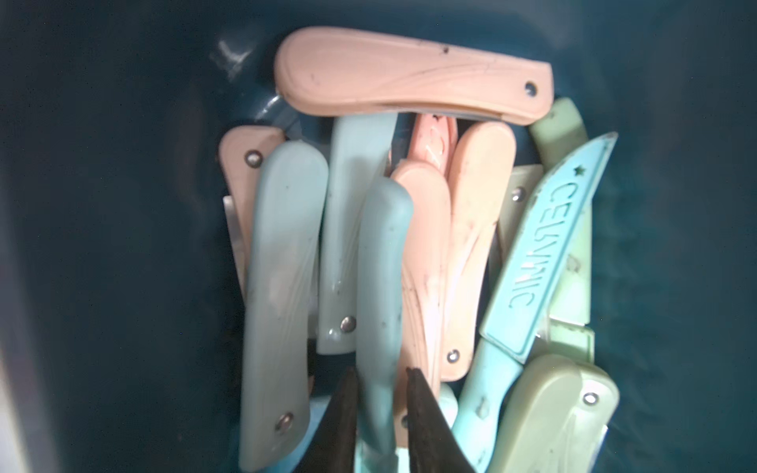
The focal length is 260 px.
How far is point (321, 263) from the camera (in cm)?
9.5
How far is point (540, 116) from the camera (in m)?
0.098
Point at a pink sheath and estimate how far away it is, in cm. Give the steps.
Pixel: (343, 71)
Opposite edges: (274, 69), (552, 81)
Span in pixels = sqrt((552 - 274)**2 + (81 - 69)**2) = 278 px
True span ~ 9.6 cm
Distance = focal length * true span / span in pixels = 260 * 9.6 / 278 = 9.0 cm
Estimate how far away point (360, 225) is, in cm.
9.2
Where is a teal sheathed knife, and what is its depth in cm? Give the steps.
Pixel: (529, 276)
Opposite edges: (497, 282), (548, 302)
Span in pixels = sqrt((548 - 497)**2 + (302 - 282)**2) = 55 px
True span ~ 2.0 cm
Distance = focal length * true span / span in pixels = 260 * 2.0 / 55 = 9.5 cm
